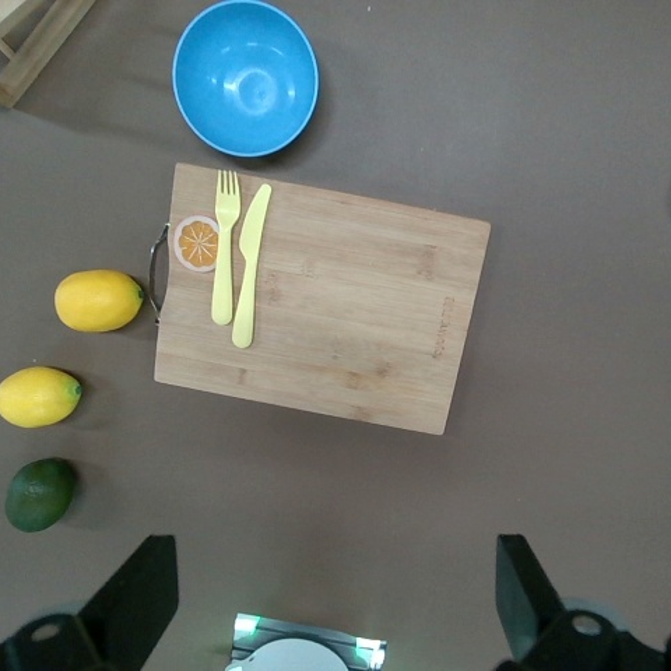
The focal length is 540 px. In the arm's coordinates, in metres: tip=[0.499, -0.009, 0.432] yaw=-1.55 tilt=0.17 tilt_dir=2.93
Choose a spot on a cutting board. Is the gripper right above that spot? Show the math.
Cutting board: pixel (365, 283)
Where the gripper would land: (377, 299)
Offset right in the image ≈ -0.012 m
Offset up in the image ≈ 0.017 m
Image right, in the arm's axes = (cos(yaw), sin(yaw)) = (cos(-1.55), sin(-1.55)) = (0.021, -1.000)
Image up, in the arm's axes = (-sin(yaw), cos(yaw)) = (1.000, 0.021)
Move = offset right × image right + offset up × image up = -0.012 × (0.021, -1.000) + 0.017 × (1.000, 0.021) = (0.017, 0.012) m
Goal = tip + move = (0.499, -0.009) + (0.017, 0.012) = (0.516, 0.003) m
Length of the move = √(0.017² + 0.012²) = 0.021 m
Lined up (within 0.02 m)? 0.021 ≥ 0.02, so no
